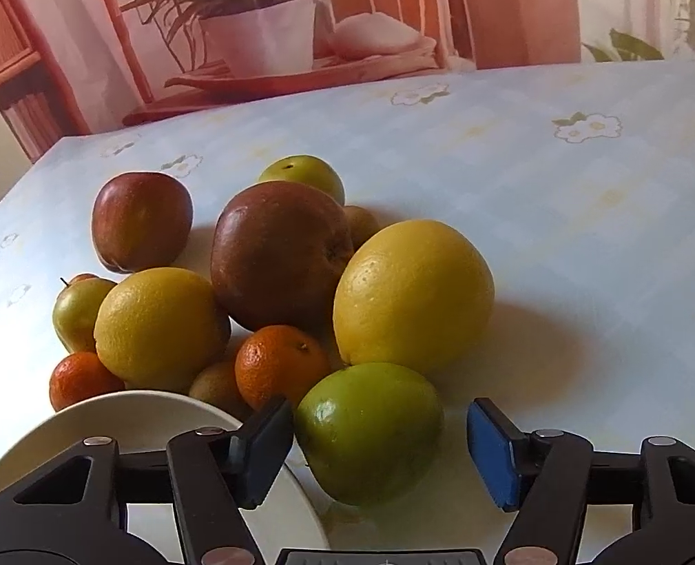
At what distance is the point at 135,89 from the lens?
612mm

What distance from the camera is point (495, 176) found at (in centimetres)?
27.7

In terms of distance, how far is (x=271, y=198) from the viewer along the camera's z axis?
20.7cm

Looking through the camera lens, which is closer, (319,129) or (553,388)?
(553,388)

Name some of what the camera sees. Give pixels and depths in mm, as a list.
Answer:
- flowered blue tablecloth (611,221): 228 mm

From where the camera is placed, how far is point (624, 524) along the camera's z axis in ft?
0.398

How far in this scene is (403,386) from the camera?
0.136m

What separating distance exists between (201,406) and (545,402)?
0.127 meters

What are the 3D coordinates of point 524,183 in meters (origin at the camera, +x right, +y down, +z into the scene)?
(0.096, -0.054, 0.266)

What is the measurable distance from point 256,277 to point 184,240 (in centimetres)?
11.4

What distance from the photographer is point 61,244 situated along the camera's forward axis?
1.227 feet

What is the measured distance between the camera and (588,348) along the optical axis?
186 mm

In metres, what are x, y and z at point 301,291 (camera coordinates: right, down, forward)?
(-0.018, 0.004, 0.203)

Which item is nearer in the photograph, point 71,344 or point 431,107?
point 71,344

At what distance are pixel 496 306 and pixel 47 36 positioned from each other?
67.9 cm

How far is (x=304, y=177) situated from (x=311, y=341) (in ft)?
0.310

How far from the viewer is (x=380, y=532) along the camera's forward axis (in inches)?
6.31

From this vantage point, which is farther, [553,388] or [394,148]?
[394,148]
